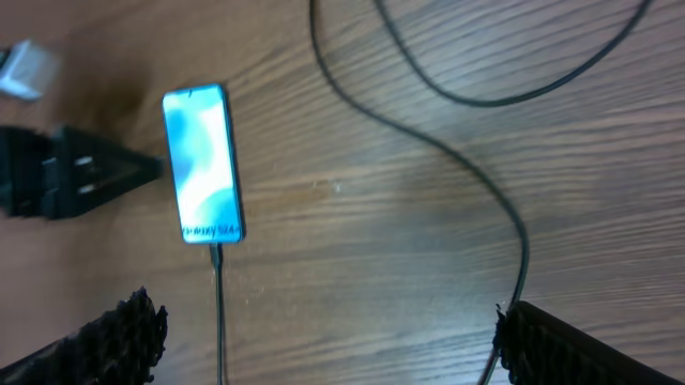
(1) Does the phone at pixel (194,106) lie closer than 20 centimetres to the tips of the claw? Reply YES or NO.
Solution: NO
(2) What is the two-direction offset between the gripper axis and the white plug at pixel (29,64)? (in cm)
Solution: The alignment correction needed for the white plug at pixel (29,64) in gripper coordinates is 23.7 centimetres to the left and 5.0 centimetres up.
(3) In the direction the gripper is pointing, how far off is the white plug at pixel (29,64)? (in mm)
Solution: Still 204 millimetres.
